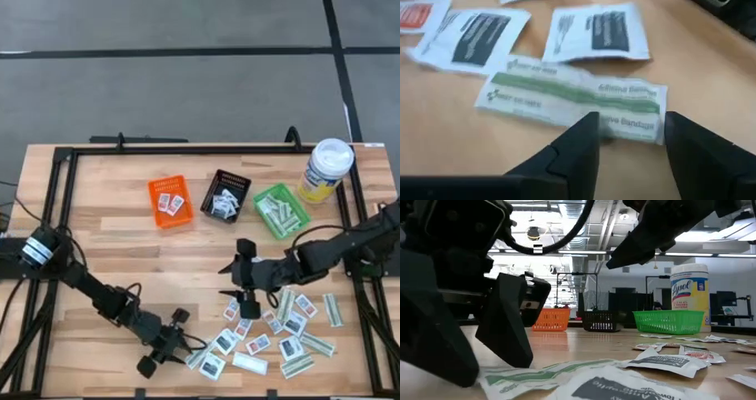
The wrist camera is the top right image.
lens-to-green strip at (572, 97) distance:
12.4 centimetres
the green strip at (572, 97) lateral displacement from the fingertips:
2.8 centimetres to the left
